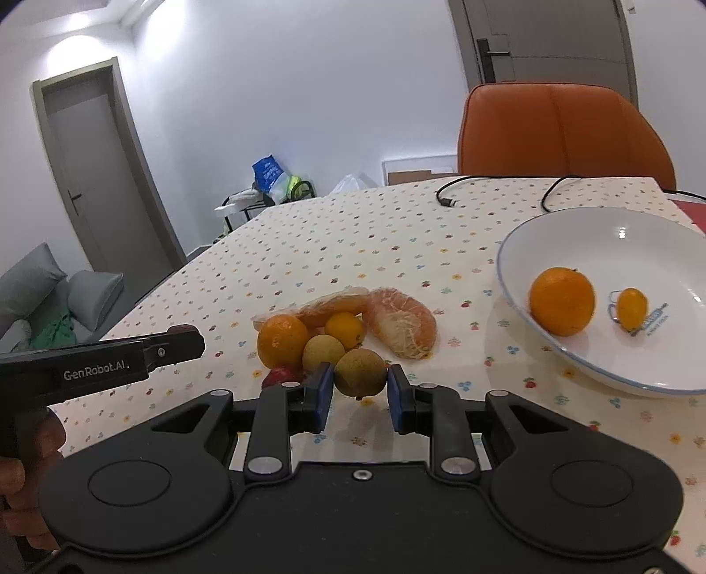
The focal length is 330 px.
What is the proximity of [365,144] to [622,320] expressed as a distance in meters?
1.717

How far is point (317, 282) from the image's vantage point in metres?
0.308

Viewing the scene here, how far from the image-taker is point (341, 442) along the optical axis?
15.8 cm

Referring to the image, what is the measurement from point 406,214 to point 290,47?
1705mm

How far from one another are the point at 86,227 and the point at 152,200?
0.623 meters

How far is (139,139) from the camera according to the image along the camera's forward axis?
200.0cm

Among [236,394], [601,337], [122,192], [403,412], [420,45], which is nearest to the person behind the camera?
[403,412]

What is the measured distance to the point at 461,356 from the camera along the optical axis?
0.188 m

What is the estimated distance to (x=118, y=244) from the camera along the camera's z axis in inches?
80.83

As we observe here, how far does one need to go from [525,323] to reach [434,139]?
61.73 inches

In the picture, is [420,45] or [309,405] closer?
[309,405]

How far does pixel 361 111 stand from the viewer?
1.560m

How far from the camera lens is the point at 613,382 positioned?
0.108 metres

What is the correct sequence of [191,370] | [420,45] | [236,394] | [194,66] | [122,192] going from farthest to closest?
1. [122,192]
2. [194,66]
3. [420,45]
4. [191,370]
5. [236,394]

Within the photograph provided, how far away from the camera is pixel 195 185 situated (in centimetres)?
225.8

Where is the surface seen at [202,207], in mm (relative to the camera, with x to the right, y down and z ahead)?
(-1288, -669, 2367)

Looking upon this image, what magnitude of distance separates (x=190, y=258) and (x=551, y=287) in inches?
114.74

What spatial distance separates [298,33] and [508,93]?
1.506m

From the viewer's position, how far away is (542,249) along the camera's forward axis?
22.2cm

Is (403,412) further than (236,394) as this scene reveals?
No

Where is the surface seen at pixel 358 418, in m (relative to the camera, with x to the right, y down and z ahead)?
(-0.002, 0.069, 0.169)

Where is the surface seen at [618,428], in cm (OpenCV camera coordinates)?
(12.8, 6.9, 11.6)

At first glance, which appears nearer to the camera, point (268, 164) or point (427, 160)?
point (427, 160)
